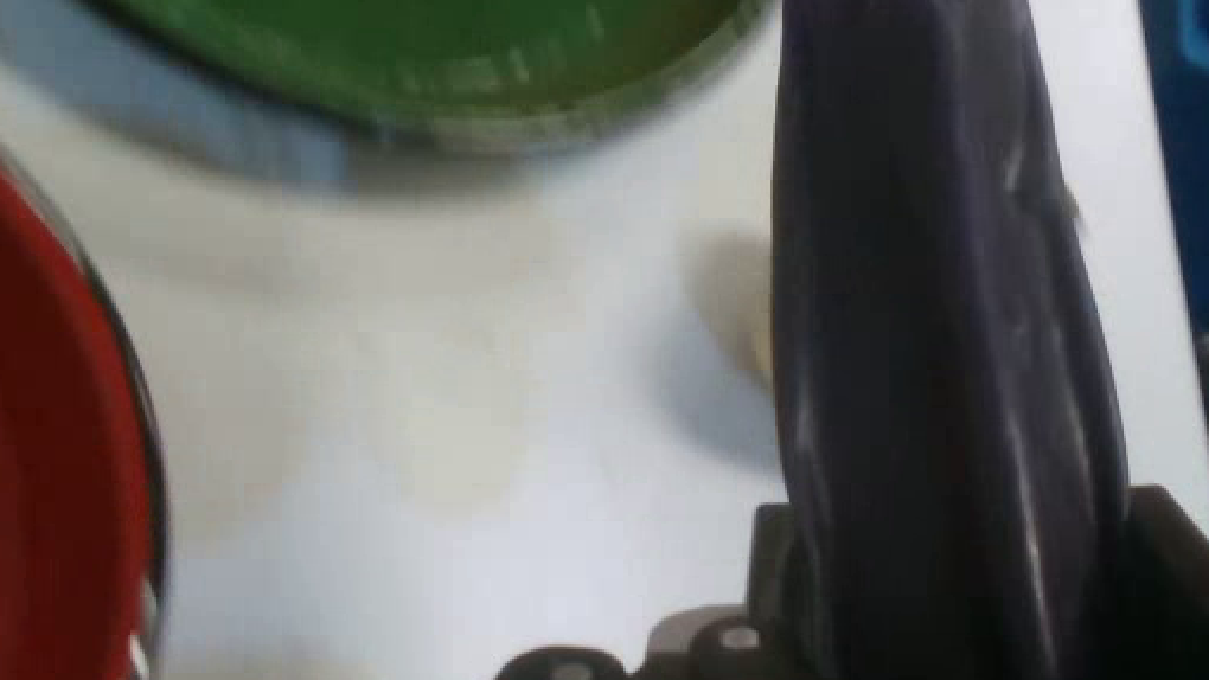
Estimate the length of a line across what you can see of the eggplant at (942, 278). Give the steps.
Actual size ≈ 3.6 cm
Edges: (775, 298), (1081, 262)
Apparent size = √((1081 − 775)² + (298 − 262)²) = 308 px
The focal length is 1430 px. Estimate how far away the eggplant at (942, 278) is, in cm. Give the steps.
Depth = focal length × actual size / apparent size = 1430 × 3.6 / 308 = 16.7 cm
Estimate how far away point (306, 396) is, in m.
0.319
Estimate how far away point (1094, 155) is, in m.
0.476
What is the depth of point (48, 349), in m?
0.269
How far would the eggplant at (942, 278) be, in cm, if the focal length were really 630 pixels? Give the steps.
Depth = focal length × actual size / apparent size = 630 × 3.6 / 308 = 7.4 cm
